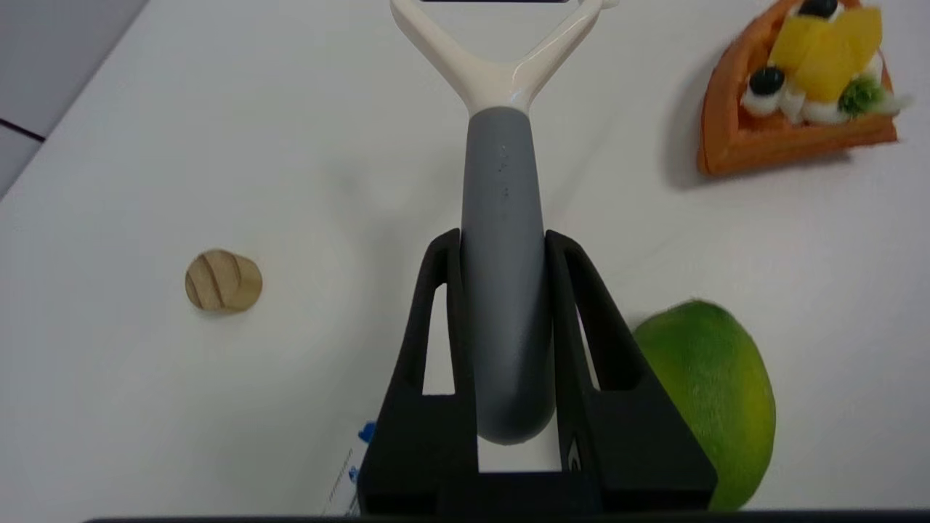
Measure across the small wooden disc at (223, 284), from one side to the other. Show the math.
Real size: about 3.1 cm
Edge pixels: (221, 310), (226, 251)
Apparent size = sqrt((226 - 221)^2 + (310 - 251)^2) = 59 px
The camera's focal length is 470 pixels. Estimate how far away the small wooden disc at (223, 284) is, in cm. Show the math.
Distance = focal length * real size / apparent size = 470 * 3.1 / 59 = 24.7 cm
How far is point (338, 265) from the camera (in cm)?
25.7
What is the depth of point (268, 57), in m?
0.287
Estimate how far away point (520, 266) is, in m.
0.113
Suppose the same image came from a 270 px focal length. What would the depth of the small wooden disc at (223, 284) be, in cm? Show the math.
Distance = focal length * real size / apparent size = 270 * 3.1 / 59 = 14.2 cm
